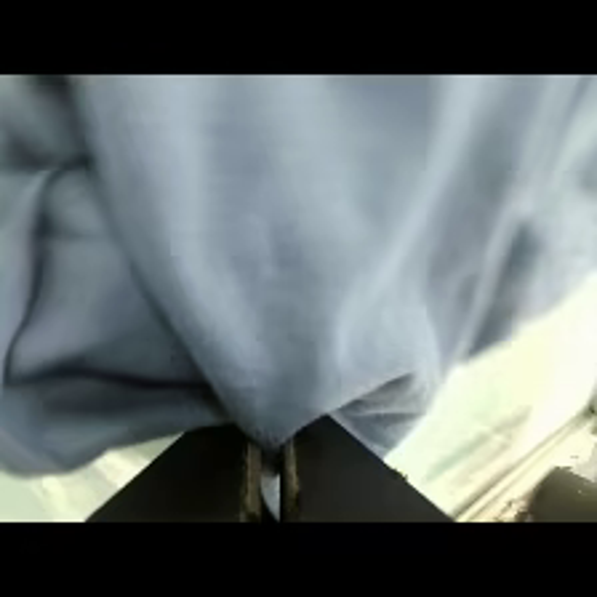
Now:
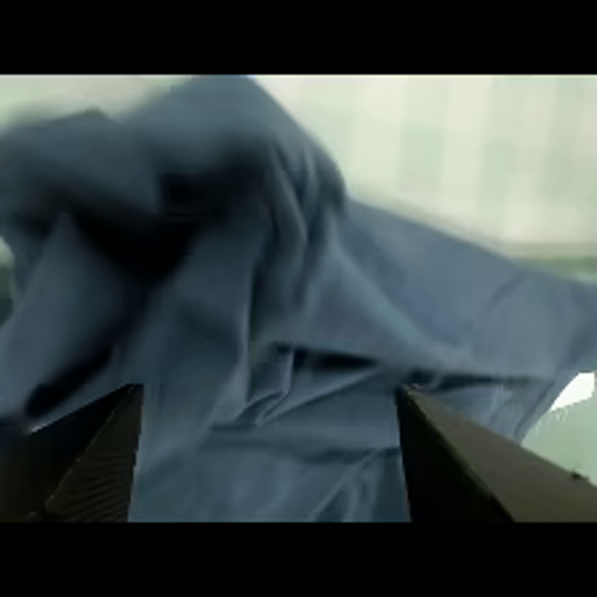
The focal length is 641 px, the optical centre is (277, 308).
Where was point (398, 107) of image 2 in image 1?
out of view
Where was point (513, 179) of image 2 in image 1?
out of view
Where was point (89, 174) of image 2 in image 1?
out of view
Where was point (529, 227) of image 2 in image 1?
out of view
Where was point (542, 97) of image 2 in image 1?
out of view
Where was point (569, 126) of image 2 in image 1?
out of view
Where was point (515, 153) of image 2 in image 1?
out of view
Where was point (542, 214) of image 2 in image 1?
out of view
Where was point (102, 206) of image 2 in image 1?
out of view
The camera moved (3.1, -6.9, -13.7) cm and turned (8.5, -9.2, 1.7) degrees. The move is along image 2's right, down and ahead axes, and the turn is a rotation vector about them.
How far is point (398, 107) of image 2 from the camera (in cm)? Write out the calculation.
Match in image 1: out of view, so can't triangulate
Depth ≈ 34.9 cm
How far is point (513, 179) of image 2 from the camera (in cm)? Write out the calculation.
Match in image 1: out of view, so can't triangulate
Depth ≈ 43.4 cm
